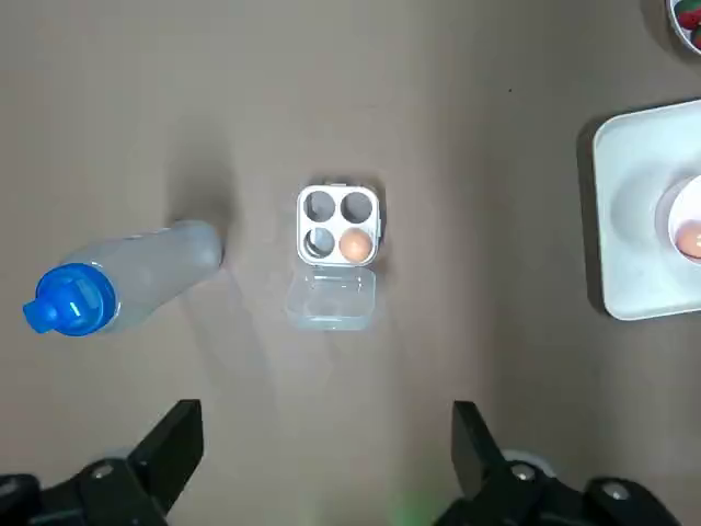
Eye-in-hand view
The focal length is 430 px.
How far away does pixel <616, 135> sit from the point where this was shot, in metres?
0.525 metres from the camera.

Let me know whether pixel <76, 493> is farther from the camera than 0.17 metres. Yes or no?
no

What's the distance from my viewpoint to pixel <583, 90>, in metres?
It's 0.519 metres away.

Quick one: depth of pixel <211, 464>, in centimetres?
I'd say 65.9 centimetres.

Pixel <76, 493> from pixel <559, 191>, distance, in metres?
roughly 0.579 metres

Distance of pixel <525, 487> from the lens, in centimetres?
I'd say 9.0 centimetres.

